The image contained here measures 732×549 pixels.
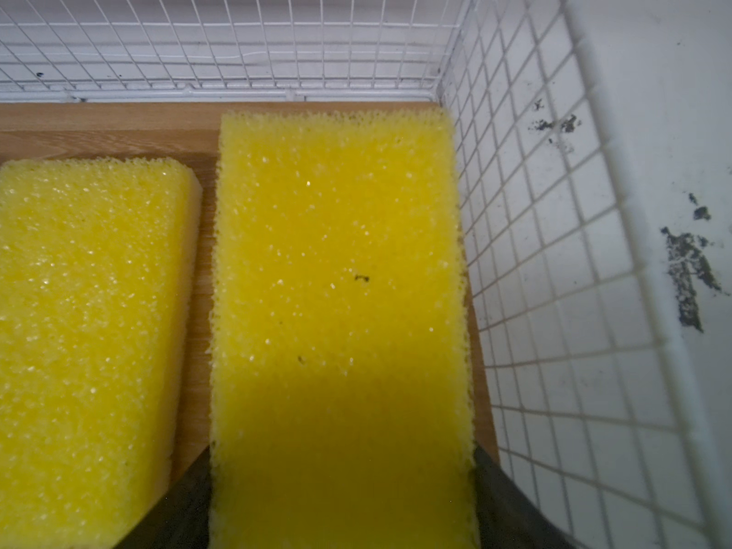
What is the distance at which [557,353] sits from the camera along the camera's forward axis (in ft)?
0.28

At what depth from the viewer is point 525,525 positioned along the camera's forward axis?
0.209ft

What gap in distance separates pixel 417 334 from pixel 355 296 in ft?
0.06

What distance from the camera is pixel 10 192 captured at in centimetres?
10.0

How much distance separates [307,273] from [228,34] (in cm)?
12.5

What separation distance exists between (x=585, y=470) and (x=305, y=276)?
7.9 cm

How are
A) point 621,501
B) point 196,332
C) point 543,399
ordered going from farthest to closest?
point 196,332, point 543,399, point 621,501

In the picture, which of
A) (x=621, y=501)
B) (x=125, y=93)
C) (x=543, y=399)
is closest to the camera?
(x=621, y=501)

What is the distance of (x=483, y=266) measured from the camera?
122mm

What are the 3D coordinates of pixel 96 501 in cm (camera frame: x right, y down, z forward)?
(-7.3, 5.8, 7.9)

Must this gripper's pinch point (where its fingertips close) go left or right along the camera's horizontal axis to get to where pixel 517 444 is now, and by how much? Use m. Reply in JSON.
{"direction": "right", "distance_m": 0.056}

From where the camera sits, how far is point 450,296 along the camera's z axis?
0.267 ft

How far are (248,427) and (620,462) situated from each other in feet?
0.27

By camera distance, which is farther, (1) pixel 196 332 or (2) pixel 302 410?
(1) pixel 196 332

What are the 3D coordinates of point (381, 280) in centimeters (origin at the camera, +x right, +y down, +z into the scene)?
(0.4, 0.1, 8.1)

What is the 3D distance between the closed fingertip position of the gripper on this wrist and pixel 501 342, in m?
0.06

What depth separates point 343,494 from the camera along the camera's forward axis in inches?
2.92

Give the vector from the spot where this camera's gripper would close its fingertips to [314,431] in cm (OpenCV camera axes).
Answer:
(-0.5, -1.3, -1.9)

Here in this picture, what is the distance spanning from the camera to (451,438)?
7.8 centimetres

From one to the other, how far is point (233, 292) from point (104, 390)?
5.1cm

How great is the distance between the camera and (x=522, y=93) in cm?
9.7

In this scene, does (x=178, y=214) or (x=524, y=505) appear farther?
(x=178, y=214)

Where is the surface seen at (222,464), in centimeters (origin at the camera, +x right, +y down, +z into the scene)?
(-3.5, 4.3, 7.3)

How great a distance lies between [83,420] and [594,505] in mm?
133

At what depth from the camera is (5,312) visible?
0.290ft

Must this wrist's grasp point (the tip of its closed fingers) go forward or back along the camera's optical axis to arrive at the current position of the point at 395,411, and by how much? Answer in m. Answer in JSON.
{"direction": "back", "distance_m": 0.017}
